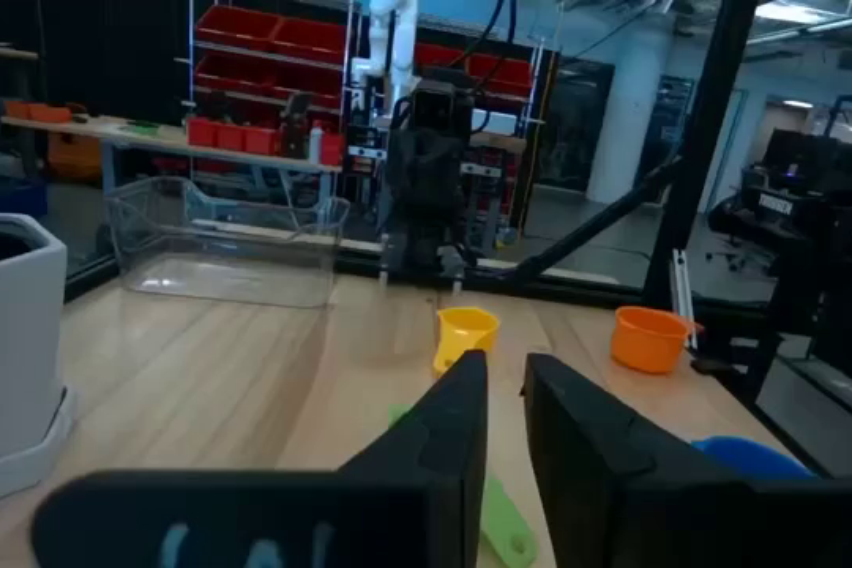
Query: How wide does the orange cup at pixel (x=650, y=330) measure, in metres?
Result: Roughly 0.080 meters.
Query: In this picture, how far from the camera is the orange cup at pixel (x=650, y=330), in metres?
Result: It's about 0.593 meters away.
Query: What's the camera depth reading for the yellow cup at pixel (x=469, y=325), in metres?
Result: Roughly 0.581 meters from the viewpoint.
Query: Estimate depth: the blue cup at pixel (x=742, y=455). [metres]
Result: Roughly 0.387 meters from the viewpoint.
